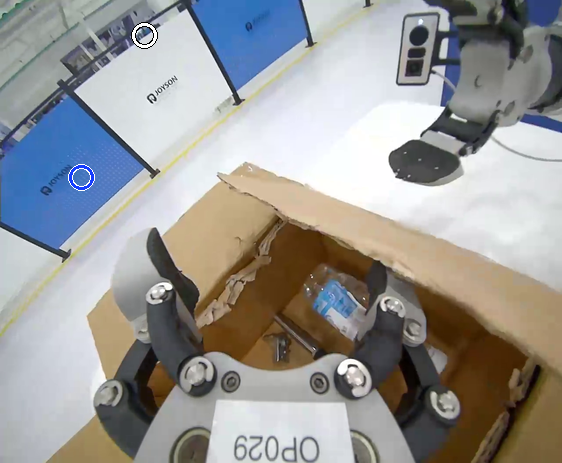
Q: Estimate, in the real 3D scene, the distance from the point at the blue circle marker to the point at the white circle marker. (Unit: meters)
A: 1.58 m
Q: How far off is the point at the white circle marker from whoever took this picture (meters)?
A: 1.91 m
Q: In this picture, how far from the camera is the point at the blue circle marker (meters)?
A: 2.13 m
